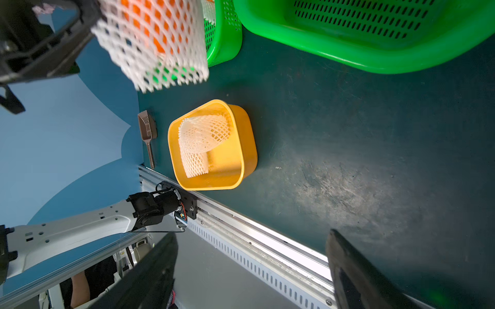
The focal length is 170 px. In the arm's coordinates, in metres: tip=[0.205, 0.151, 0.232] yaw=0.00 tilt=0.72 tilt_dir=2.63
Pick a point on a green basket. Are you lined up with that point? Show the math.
Green basket: at (389, 36)
Spot straight below the gripper: (337, 163)
Offset right in the picture ≈ 0.051 m
Offset up in the picture ≈ 0.159 m
Picture right, in the arm's axes = (cos(yaw), sin(yaw)) = (cos(0.00), sin(0.00)) = (1.000, 0.000)
Picture up, in the arm's axes = (-sin(yaw), cos(yaw)) = (0.000, 1.000)
Move = offset right * picture right + offset up * picture up = 0.051 * (1.000, 0.000) + 0.159 * (0.000, 1.000) = (0.051, 0.159) m
Goal = tip + move = (0.205, 0.151) + (0.051, 0.159) = (0.256, 0.310) m
Length of the move = sqrt(0.051^2 + 0.159^2) = 0.167 m
Lined up (within 0.02 m)? 0.167 >= 0.02, so no
